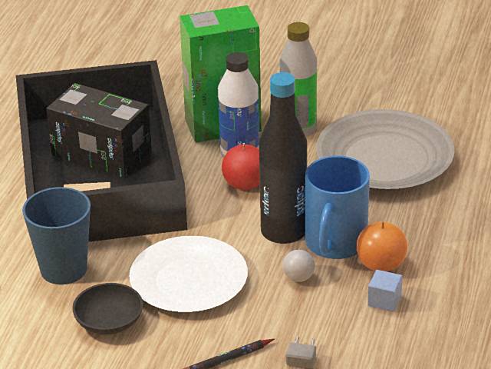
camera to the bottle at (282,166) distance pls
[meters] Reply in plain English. The bottle at (282,166) is at a depth of 1.92 m.
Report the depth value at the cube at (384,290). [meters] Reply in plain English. The estimated depth of the cube at (384,290) from the camera is 1.87 m.
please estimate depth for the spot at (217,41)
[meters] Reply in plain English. From the viewpoint of this photo, the spot at (217,41) is 2.09 m away.
